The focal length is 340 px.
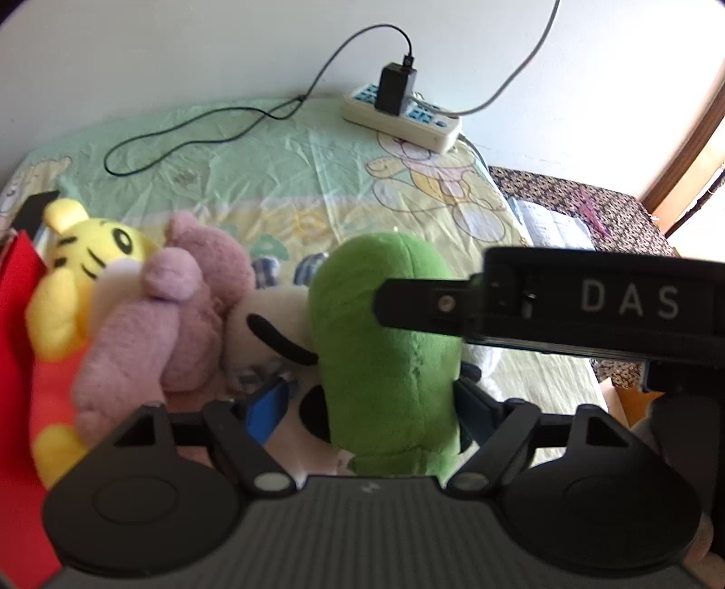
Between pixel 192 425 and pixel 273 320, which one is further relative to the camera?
pixel 273 320

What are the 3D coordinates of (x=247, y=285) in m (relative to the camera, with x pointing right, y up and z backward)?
(-0.073, 0.009, -0.186)

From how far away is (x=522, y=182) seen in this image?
66.1cm

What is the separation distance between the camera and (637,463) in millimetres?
52

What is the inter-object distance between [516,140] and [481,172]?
0.307 metres

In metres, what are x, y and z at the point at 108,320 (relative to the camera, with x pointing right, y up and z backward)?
(-0.112, -0.008, -0.110)

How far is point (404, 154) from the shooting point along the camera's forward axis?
1.324ft

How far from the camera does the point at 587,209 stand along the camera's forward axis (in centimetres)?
68.4

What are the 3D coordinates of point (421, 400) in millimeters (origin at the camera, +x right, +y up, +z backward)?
(19, -39, -129)

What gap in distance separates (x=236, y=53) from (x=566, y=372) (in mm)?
574

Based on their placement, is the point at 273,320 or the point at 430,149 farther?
the point at 430,149

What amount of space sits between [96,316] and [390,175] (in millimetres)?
332

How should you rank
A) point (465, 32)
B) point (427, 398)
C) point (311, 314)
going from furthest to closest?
1. point (465, 32)
2. point (311, 314)
3. point (427, 398)

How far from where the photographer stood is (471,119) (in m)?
0.558

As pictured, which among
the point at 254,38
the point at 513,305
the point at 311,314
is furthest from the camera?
the point at 254,38

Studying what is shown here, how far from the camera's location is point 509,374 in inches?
10.33

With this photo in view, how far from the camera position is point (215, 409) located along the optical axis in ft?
0.289

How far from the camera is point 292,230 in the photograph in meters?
0.300

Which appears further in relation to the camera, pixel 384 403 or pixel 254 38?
pixel 254 38

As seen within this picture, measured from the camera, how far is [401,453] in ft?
0.410

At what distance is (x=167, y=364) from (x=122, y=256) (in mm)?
70

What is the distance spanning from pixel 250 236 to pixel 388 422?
224 mm

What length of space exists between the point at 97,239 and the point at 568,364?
377mm
